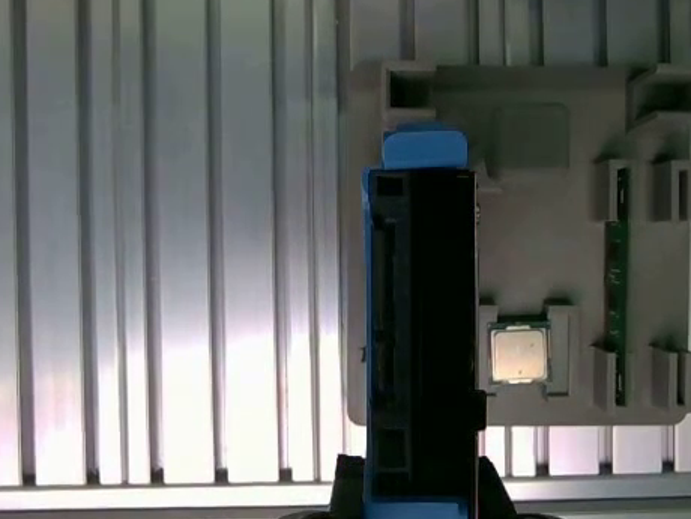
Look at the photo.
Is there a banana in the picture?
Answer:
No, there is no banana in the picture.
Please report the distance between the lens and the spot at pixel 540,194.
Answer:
Estimated at 13.8 in.
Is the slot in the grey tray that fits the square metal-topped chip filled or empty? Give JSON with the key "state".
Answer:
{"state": "filled"}
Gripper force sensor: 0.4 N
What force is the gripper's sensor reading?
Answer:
0.4 N
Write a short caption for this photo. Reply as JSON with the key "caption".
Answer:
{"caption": "A black and blue object held over a grooved metal surface beside a grey tray of computer parts"}
